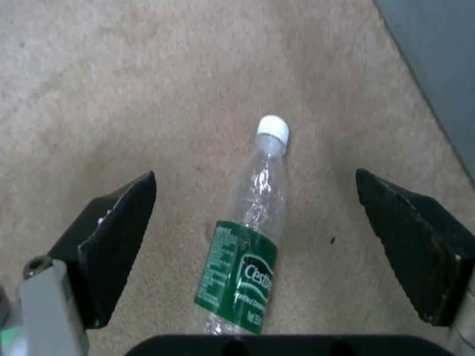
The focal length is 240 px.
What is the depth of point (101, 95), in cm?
30.0
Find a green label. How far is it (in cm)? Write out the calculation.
Position in the image: (235, 286)
Opposite edges: (205, 266), (271, 285)
Apparent span = √((271 − 205)² + (285 − 266)²) = 69 px
Actual span ≈ 5.3 cm
Distance from the camera = focal length × actual span ÷ apparent span = 240 × 5.3 ÷ 69 = 18.4 cm
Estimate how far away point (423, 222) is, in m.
0.079
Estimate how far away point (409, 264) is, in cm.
8.6
